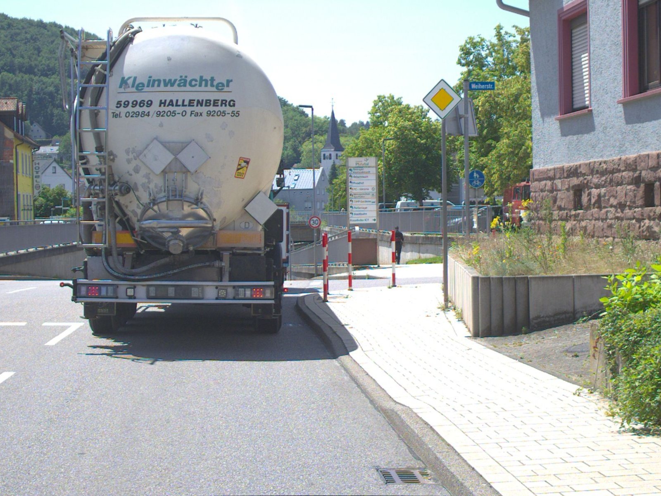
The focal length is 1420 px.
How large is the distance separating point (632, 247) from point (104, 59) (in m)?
7.57

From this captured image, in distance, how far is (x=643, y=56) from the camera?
1919 cm

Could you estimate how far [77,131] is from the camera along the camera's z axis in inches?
639

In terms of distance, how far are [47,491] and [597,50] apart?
15626 millimetres

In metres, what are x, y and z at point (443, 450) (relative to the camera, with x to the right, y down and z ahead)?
(0.69, 1.23, 8.67)

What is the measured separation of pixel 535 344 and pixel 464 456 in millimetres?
6617

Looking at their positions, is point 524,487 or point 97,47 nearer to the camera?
point 524,487

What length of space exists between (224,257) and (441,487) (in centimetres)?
1096

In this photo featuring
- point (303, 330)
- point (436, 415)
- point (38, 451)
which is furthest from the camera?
point (303, 330)

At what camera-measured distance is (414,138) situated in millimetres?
79225

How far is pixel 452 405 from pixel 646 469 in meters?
3.17

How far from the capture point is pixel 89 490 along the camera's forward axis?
8.01m

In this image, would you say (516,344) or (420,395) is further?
(516,344)

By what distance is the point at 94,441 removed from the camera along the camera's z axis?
973 centimetres

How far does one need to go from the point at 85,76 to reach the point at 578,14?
9502 mm

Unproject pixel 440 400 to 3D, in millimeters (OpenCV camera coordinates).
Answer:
(884, 1216, 11402)

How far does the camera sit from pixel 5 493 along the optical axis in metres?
7.99

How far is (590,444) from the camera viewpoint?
8.64 metres

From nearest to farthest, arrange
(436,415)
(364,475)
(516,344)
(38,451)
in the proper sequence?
(364,475), (38,451), (436,415), (516,344)

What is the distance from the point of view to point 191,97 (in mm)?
15871

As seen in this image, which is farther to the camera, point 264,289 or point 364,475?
point 264,289

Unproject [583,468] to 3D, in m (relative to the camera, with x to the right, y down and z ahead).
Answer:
(1.40, 1.21, 7.85)

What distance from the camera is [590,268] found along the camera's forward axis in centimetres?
1626
